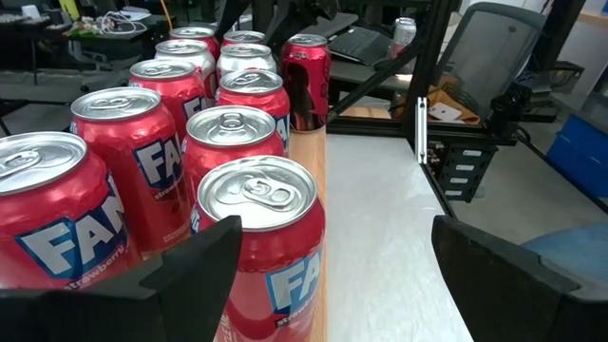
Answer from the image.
Q: lateral offset of the red can rows seen at <256, 248> from the end effector's fingertips.

1.2 inches to the left

